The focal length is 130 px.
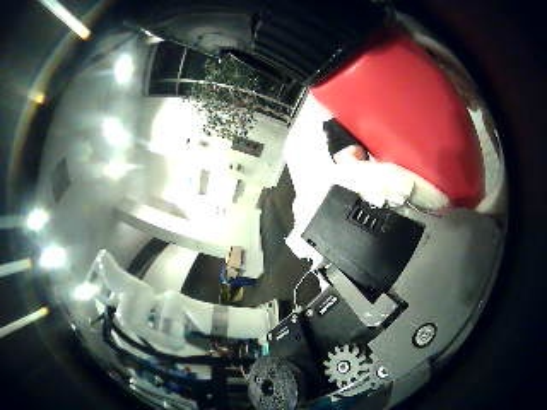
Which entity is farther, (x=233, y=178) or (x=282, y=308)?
(x=233, y=178)

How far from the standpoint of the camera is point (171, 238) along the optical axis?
2626mm

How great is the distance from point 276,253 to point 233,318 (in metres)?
2.122

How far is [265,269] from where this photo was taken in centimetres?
253.5

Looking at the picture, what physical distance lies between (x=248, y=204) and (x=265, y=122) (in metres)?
2.457

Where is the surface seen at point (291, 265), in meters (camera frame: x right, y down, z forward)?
(0.268, 0.881, 1.680)

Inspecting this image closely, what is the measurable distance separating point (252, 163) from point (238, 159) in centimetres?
36.4

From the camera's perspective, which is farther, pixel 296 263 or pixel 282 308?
pixel 296 263

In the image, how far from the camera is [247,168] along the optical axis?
3327 millimetres

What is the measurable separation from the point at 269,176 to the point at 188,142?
2.284m

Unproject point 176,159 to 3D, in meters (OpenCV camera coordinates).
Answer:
(-2.669, -1.198, 3.017)

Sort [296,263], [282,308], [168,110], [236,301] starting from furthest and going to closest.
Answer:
[236,301] → [168,110] → [296,263] → [282,308]

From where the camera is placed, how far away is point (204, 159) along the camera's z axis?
3085mm

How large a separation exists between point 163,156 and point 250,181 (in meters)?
2.728

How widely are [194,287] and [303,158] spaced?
4.780 m

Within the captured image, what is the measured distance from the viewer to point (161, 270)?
3051 mm

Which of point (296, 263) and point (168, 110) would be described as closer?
point (296, 263)

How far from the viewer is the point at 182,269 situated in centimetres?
353.9

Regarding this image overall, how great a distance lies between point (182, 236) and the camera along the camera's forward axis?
261.0 cm

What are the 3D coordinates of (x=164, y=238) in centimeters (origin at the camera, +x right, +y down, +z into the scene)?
(-272.0, 91.6, 262.2)

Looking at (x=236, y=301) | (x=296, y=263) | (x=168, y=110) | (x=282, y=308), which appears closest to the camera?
(x=282, y=308)

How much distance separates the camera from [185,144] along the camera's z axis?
2.779 meters

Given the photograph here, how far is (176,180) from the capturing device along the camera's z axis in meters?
3.357
